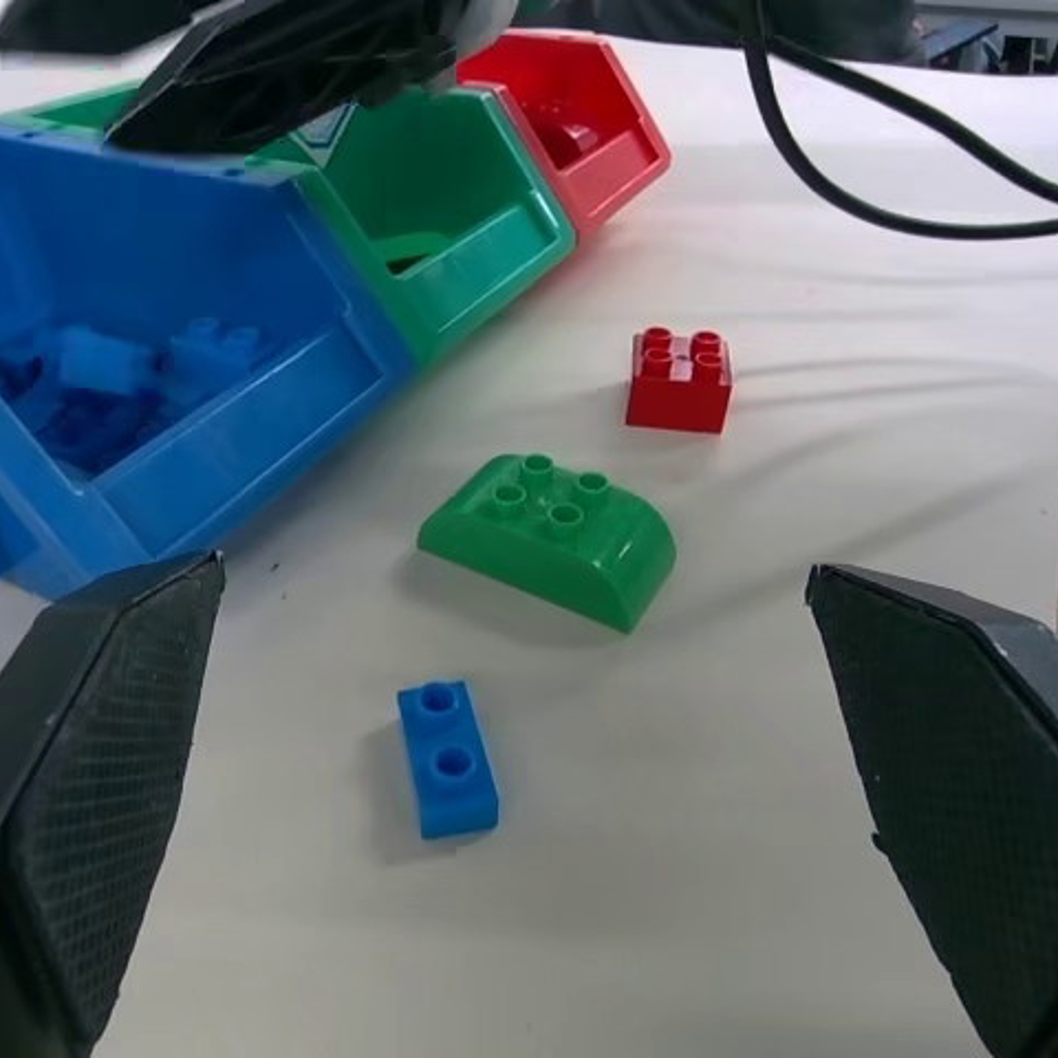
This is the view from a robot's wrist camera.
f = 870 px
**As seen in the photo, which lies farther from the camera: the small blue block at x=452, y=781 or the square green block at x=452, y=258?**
square green block

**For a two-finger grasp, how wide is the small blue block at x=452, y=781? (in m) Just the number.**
0.016

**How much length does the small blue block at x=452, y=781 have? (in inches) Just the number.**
1.3

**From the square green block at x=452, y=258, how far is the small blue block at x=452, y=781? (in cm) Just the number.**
18.6

